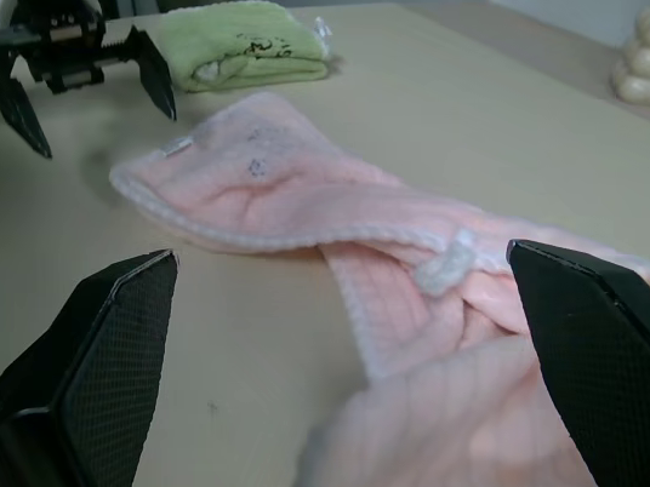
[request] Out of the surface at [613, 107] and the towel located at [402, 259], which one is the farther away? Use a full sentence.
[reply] Between the towel located at [402, 259] and the surface at [613, 107], the one that lies farther from the camera is the surface at [613, 107].
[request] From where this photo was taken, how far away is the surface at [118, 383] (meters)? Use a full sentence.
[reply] Relative to the camera, the surface at [118, 383] sits at a depth of 0.069 meters.
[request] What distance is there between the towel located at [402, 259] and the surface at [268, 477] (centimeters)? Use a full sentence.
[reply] A string stretched from the towel located at [402, 259] to the surface at [268, 477] would measure 12.7 centimeters.
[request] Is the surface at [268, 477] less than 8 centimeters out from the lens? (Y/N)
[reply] N.
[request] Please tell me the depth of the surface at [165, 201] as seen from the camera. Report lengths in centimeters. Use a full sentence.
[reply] The z-distance from the camera to the surface at [165, 201] is 30.2 centimeters.
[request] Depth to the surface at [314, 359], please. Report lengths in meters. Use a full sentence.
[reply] The surface at [314, 359] appears at a camera distance of 0.220 meters.
